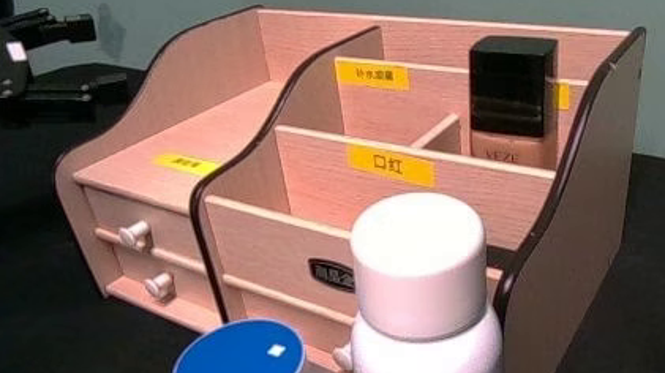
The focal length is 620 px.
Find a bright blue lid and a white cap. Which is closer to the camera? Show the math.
Bright blue lid: at (247, 361), depth ~ 25.3 cm
White cap: at (419, 247), depth ~ 15.6 cm
Comparison: 15.6 < 25.3
Closer: white cap
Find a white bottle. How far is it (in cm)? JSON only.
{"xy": [425, 340], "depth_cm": 16.0}
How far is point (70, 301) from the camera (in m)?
0.394
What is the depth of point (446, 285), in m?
0.152
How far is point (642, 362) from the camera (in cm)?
30.9
